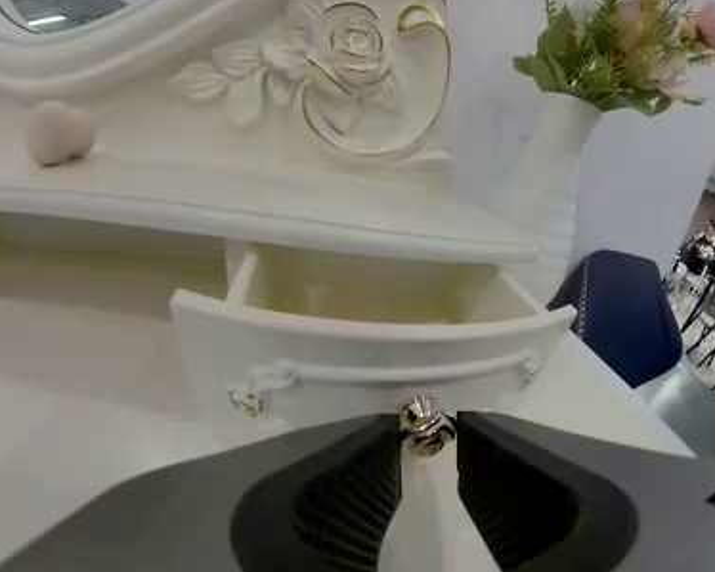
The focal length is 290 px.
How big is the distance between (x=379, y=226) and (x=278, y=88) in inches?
6.08

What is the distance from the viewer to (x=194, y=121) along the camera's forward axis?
20.1 cm

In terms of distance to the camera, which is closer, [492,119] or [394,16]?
[394,16]

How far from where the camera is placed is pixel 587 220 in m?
0.336

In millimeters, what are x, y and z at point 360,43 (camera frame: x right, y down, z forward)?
(-6, -171, 168)

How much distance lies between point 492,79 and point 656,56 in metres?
0.149

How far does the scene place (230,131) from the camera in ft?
0.686

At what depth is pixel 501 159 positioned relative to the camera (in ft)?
0.861

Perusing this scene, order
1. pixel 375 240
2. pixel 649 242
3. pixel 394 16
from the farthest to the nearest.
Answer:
pixel 649 242
pixel 394 16
pixel 375 240

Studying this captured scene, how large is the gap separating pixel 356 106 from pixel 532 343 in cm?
21.2

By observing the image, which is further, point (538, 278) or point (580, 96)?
point (538, 278)

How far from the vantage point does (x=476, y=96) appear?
0.226m

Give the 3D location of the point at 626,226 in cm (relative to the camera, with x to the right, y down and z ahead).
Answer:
(45.6, -9.9, 35.5)

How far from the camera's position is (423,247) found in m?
0.133

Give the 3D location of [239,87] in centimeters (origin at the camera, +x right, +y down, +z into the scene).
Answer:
(-9.6, -14.7, 19.2)

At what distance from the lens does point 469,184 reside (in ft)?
0.893

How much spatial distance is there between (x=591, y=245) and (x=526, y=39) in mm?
336

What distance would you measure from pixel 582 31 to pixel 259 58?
236mm

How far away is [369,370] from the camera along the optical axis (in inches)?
3.97

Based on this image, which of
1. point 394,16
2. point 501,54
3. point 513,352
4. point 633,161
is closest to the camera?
point 513,352

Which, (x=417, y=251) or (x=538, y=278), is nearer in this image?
(x=417, y=251)

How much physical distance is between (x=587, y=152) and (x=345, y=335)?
398mm

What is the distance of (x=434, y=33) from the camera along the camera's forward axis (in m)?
0.177
